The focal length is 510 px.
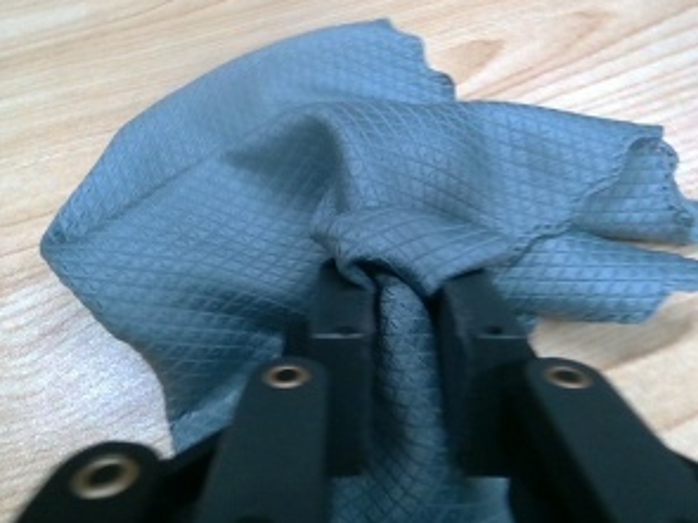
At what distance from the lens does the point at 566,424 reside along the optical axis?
0.060 meters

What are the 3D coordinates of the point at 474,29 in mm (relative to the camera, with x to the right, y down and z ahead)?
(38, -70, 156)

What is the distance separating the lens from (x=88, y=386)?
0.354ft

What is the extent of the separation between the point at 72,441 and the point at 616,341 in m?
0.114

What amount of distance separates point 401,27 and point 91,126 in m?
0.094

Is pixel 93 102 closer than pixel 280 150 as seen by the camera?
No

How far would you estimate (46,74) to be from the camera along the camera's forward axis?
147mm

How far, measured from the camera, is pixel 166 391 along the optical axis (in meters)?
0.093

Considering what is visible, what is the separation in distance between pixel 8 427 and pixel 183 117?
2.95 inches

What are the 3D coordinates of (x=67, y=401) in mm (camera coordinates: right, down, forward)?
(-59, 30, 107)

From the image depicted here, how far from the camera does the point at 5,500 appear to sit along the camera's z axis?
98mm

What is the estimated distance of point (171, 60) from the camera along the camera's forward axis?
0.491 feet

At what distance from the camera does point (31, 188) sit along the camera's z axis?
0.130 meters

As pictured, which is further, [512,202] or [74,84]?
[74,84]

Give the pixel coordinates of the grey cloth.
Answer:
[341, 185]

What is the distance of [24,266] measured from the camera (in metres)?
0.120

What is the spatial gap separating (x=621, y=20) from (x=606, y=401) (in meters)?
0.141

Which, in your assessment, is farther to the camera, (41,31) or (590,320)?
(41,31)
